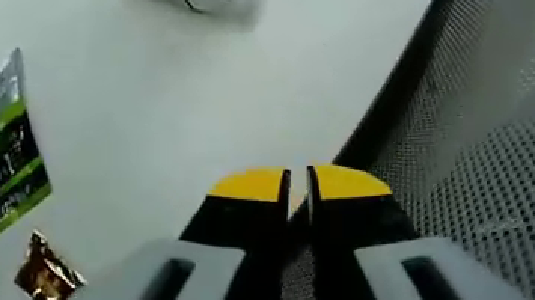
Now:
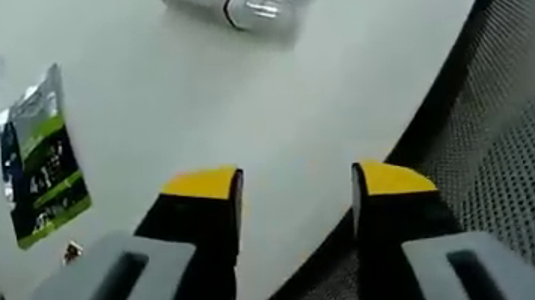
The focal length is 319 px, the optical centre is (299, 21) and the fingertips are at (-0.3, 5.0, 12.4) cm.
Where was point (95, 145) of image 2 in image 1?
[56, 130]
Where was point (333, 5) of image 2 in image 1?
out of view
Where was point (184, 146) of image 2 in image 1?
[143, 131]
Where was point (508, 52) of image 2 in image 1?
[473, 42]
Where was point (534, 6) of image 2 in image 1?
out of view
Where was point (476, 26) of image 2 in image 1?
[440, 15]
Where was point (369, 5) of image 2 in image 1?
out of view
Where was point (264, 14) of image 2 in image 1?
out of view
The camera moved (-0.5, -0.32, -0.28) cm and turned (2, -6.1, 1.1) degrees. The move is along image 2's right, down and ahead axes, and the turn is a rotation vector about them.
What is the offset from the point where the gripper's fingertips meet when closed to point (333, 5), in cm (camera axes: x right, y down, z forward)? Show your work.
Same point in image 1: out of view, so can't triangulate
Estimated depth ≈ 23.6 cm
Right of the camera = (x - centre x) * depth / focal length = (333 - 299) * 23.6 / 319 = 2.5 cm
Down from the camera = (y - centre y) * depth / focal length = (5 - 21) * 23.6 / 319 = -1.2 cm
Offset = (right, down, depth) - fingertips = (2.5, -1.2, 23.6) - (-0.3, 5.0, 12.4) = (2.8, -6.2, 11.2) cm
Between the fingers? no
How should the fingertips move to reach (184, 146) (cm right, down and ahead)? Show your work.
Same point in image 1: (143, 131)
Lens distortion: too large to triangulate
Estimated depth ≈ 18.6 cm
Right of the camera ≈ -7.5 cm
Down from the camera ≈ 8.2 cm
Offset = (right, down, depth) - fingertips = (-7.5, 8.2, 18.6) - (-0.3, 5.0, 12.4) = (-7.2, 3.2, 6.2) cm
Between the fingers? no
